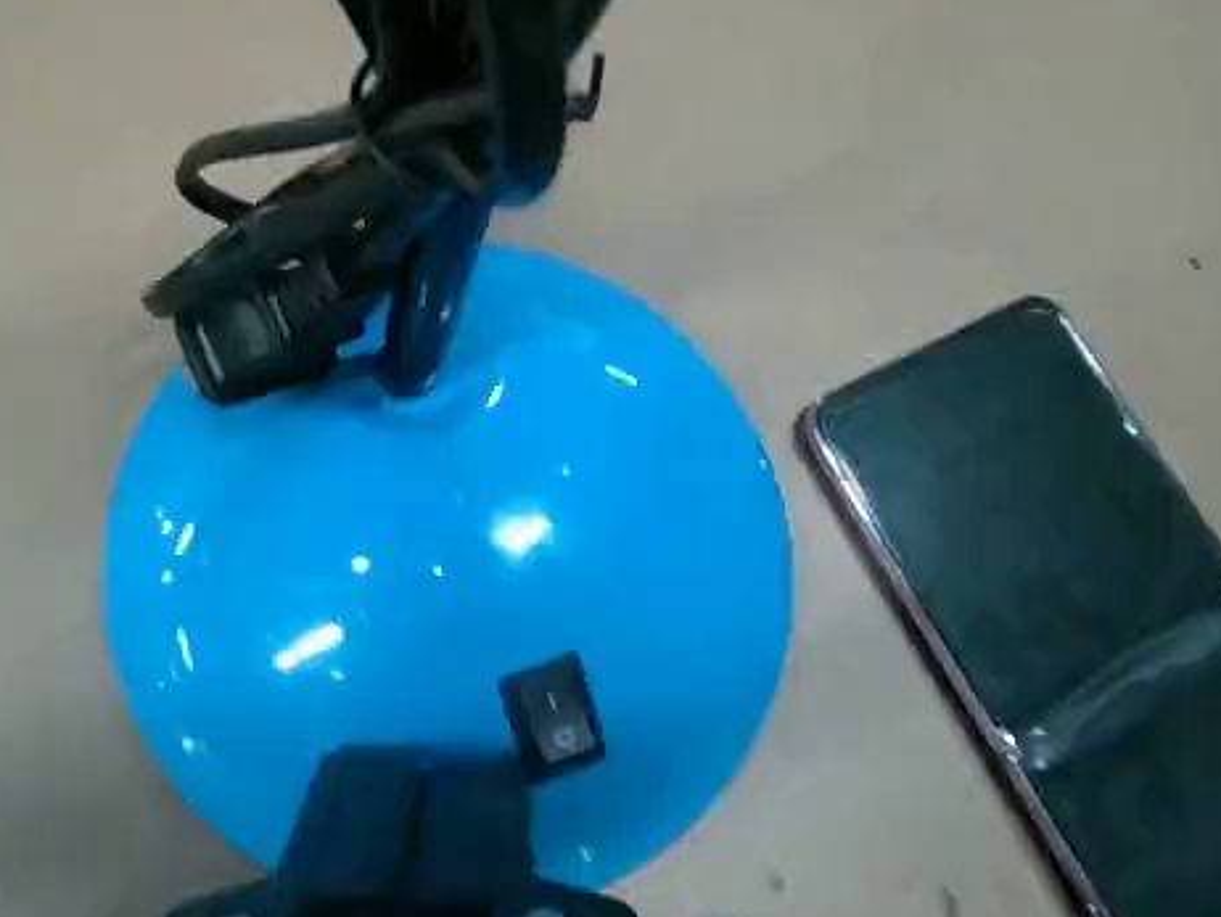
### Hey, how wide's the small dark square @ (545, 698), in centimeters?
1.4 cm

